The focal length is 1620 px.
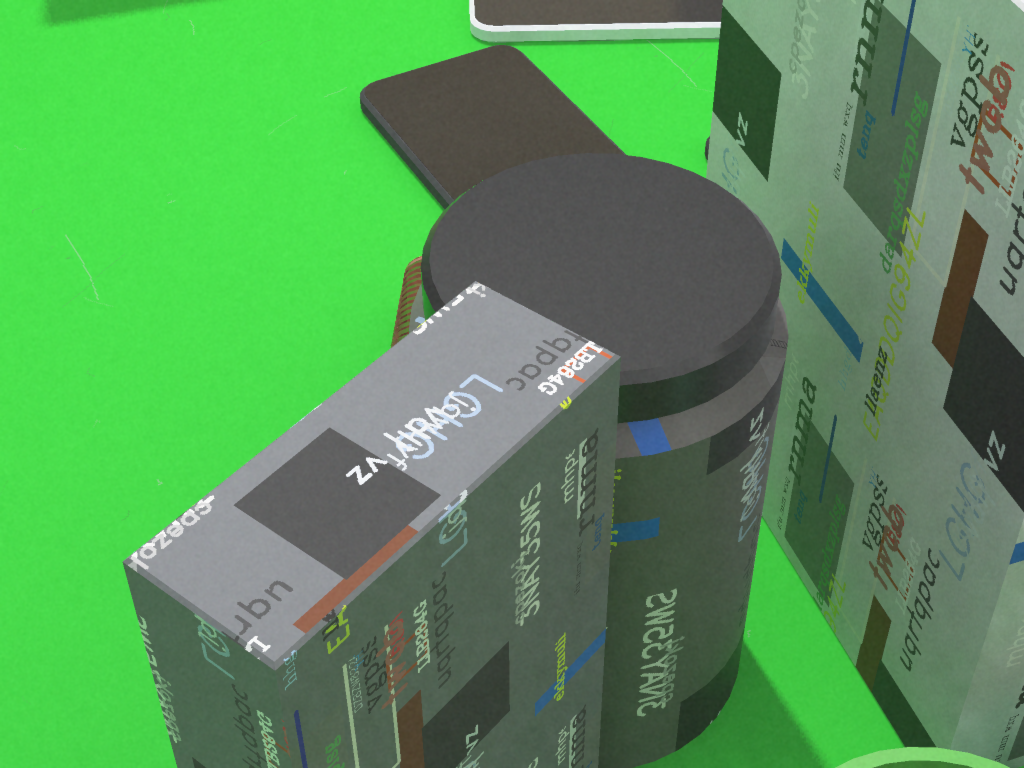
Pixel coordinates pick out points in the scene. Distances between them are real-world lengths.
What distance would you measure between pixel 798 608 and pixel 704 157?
0.222 meters

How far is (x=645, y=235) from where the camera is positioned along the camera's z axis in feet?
1.194

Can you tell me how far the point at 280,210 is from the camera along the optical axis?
1.994 ft

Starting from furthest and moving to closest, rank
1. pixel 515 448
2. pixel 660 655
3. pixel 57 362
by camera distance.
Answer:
pixel 57 362, pixel 660 655, pixel 515 448

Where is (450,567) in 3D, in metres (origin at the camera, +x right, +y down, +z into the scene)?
(-0.011, 0.032, 0.284)

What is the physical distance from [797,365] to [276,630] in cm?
22.5

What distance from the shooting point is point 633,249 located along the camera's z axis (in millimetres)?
360

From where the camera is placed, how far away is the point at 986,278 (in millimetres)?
341

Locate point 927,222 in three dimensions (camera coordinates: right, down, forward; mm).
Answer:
(92, -36, 359)

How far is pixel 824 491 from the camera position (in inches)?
17.58

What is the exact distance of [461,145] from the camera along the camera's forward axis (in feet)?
2.044

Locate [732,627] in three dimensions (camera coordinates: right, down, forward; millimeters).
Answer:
(56, 62, 412)

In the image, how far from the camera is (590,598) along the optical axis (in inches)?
13.55

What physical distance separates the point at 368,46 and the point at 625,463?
0.391 meters

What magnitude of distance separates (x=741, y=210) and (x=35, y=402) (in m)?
0.270

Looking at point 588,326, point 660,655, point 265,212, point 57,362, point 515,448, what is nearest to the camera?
point 515,448

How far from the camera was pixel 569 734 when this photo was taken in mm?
371

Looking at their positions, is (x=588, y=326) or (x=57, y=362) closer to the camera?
(x=588, y=326)

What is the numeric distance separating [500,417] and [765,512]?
0.721 ft

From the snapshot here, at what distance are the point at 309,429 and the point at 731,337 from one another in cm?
9.8

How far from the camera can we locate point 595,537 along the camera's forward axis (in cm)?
33.1

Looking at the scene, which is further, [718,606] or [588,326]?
[718,606]
